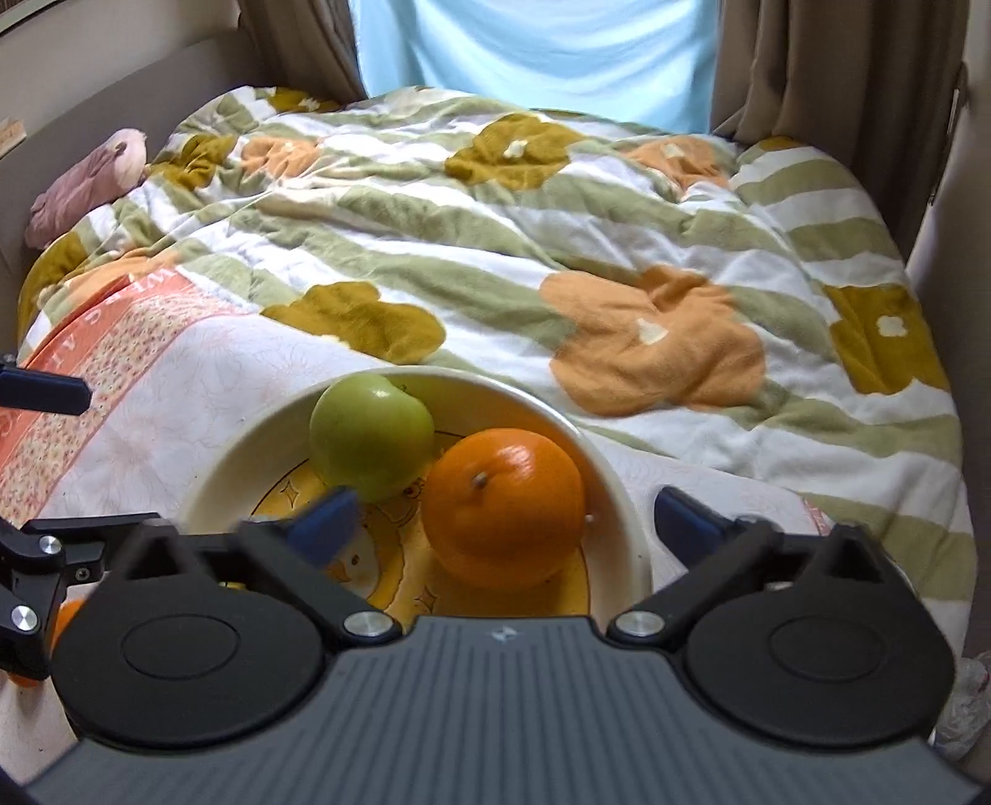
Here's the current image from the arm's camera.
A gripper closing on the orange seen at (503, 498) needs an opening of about 57 millimetres.
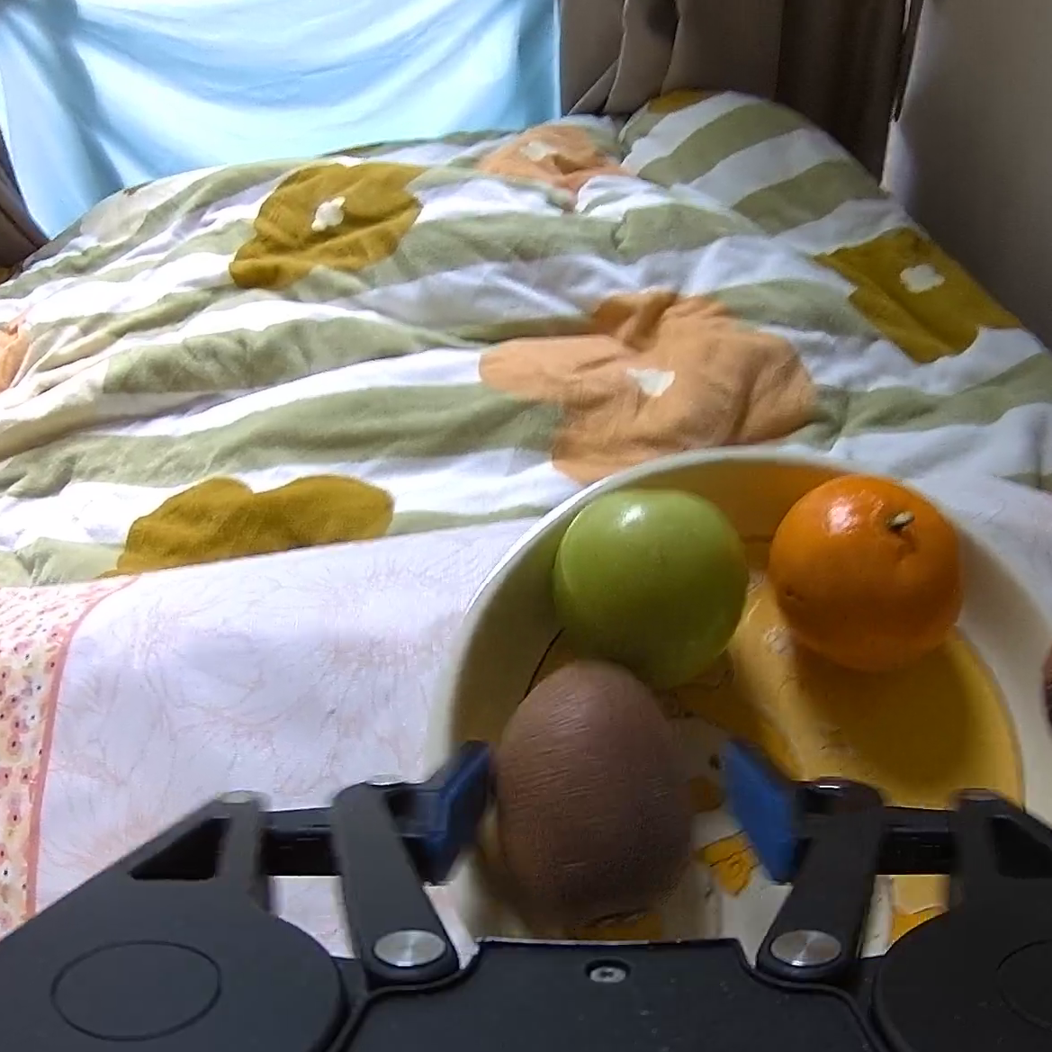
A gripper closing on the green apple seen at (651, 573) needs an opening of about 53 millimetres.
